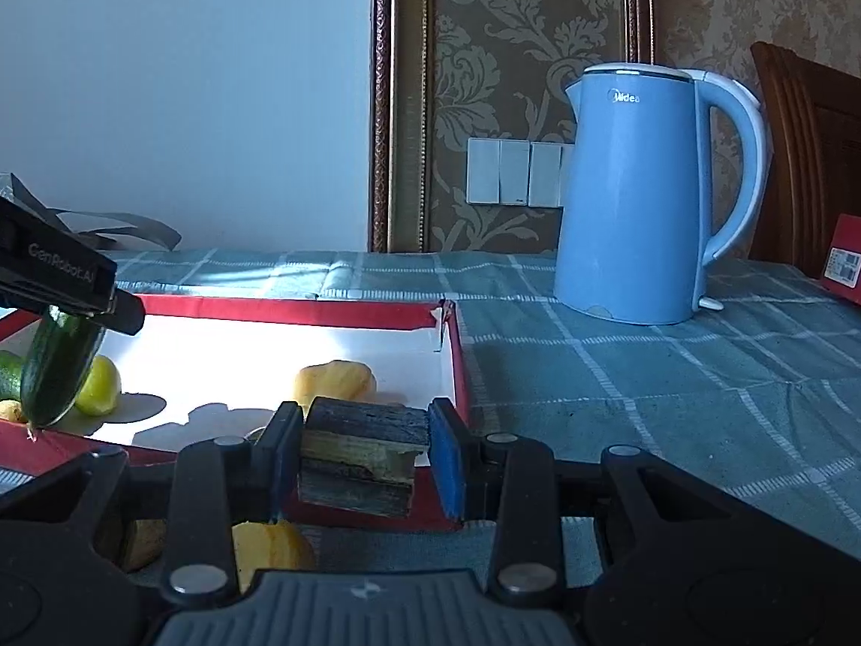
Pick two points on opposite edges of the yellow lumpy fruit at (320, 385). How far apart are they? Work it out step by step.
Real span ~ 4.6 cm
Endpoints: (291, 390), (374, 378)
Apparent span = sqrt((374 - 291)**2 + (390 - 378)**2) = 84 px
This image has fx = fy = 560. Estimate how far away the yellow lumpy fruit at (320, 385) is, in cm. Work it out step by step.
Distance = focal length * real span / apparent span = 560 * 4.6 / 84 = 30.7 cm
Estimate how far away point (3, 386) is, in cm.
26.3
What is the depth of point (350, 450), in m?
0.124
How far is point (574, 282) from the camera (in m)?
0.504
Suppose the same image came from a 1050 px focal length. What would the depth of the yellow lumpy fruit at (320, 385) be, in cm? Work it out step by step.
Distance = focal length * real span / apparent span = 1050 * 4.6 / 84 = 57.5 cm
